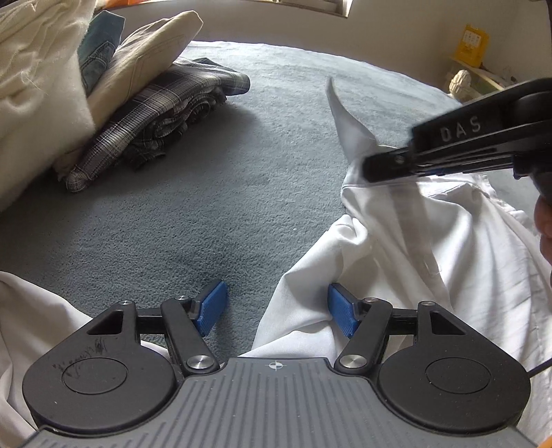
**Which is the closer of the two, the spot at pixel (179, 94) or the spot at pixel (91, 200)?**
The spot at pixel (91, 200).

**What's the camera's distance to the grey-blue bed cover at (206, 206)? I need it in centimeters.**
19.3 cm.

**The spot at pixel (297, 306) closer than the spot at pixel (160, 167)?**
Yes.

